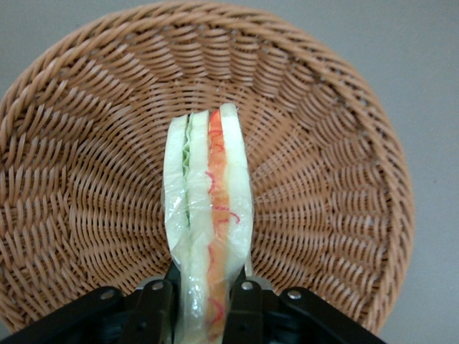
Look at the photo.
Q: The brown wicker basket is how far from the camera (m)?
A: 0.212 m
